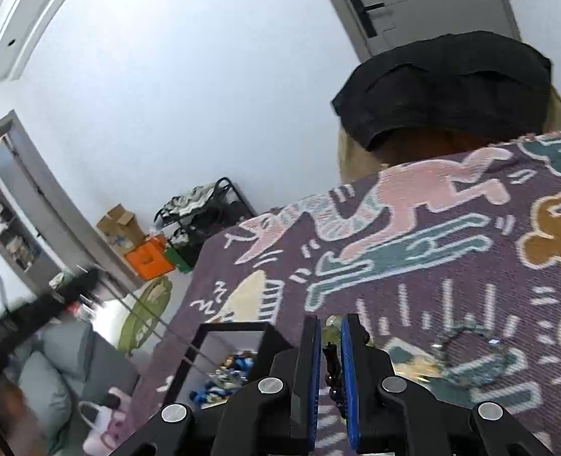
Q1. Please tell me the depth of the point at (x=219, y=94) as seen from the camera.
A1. It's about 65.7 in away.

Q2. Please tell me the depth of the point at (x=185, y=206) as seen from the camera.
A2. It's about 76.1 in away.

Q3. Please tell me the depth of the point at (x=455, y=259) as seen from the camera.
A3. It's about 11.4 in away.

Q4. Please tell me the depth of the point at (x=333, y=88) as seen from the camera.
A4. It's about 59.7 in away.

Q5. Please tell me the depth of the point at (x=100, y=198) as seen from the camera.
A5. It's about 93.8 in away.

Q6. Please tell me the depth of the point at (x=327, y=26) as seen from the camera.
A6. It's about 51.9 in away.

